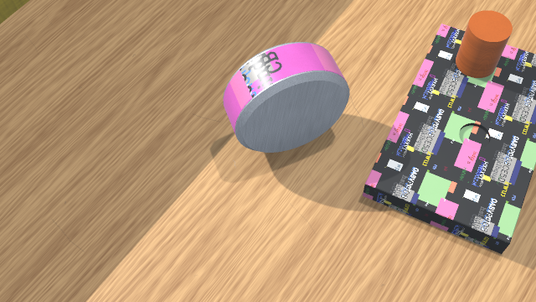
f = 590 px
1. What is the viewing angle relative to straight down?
31 degrees
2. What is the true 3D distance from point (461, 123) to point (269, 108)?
14.6 cm
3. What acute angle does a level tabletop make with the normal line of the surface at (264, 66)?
72 degrees
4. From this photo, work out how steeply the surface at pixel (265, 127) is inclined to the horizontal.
90 degrees
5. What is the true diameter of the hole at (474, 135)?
2.2 cm
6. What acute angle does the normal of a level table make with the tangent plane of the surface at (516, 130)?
90 degrees
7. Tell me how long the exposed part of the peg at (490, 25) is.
4.1 cm
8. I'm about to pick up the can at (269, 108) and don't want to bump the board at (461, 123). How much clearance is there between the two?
3.7 cm
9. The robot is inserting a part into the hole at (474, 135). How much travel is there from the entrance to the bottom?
0.3 cm
